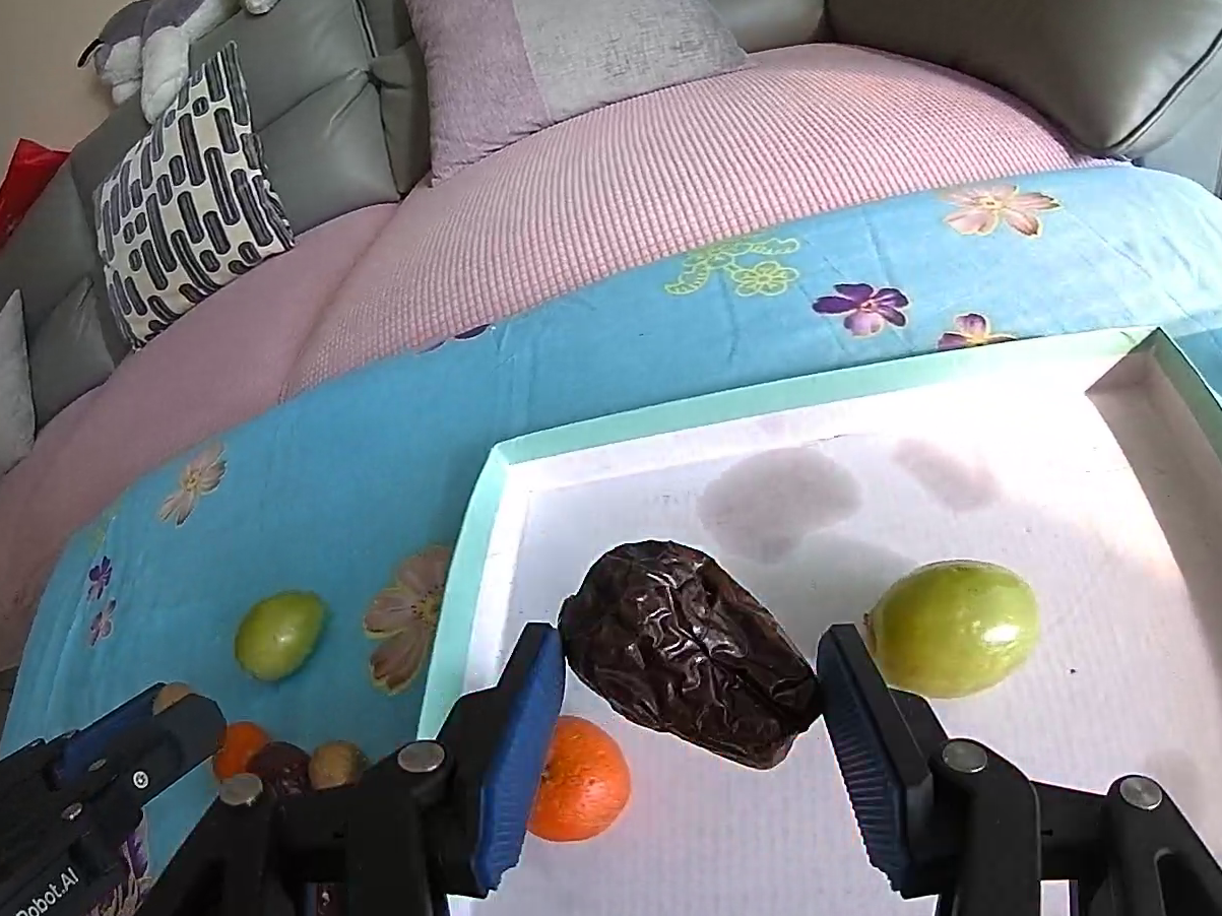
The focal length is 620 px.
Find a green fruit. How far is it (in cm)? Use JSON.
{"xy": [950, 631], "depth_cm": 14.9}
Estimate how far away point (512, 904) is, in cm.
16.0
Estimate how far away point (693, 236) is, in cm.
40.9
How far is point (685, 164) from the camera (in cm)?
45.2
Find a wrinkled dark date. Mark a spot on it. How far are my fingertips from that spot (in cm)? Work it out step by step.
Where the fingertips would meet: at (690, 651), depth ≈ 12.9 cm
Wrinkled dark date: at (667, 640), depth ≈ 11.4 cm
Forward = object depth - fingertip depth = 11.4 - 12.9 = -1.5 cm
Right of the fingertips ≈ -0.4 cm
Down from the fingertips ≈ -0.6 cm
Total distance = sqrt(forward^2 + right^2 + down^2) = sqrt((-1.5)^2 + (-0.4)^2 + (-0.6)^2) = 1.7 cm
